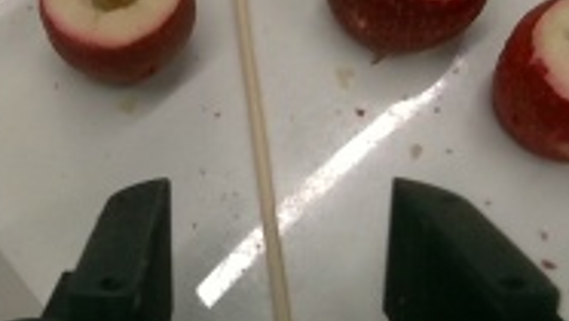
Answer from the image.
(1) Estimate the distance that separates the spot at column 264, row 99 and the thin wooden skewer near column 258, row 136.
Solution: 0.8 centimeters
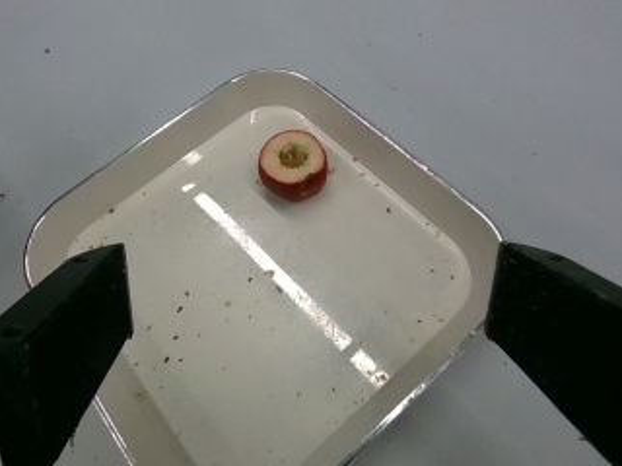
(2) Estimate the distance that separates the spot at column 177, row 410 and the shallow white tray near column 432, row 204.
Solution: 12.7 centimeters
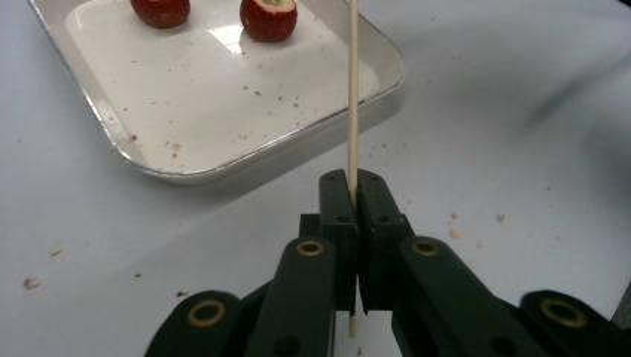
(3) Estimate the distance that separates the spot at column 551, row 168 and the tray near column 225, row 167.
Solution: 17.8 centimeters
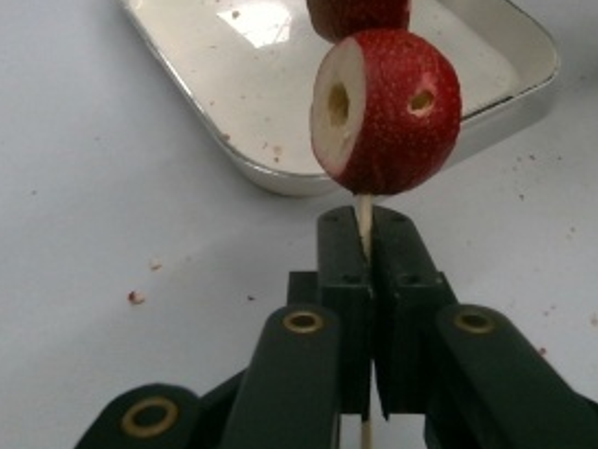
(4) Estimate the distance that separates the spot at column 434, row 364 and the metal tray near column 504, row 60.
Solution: 18.3 centimeters
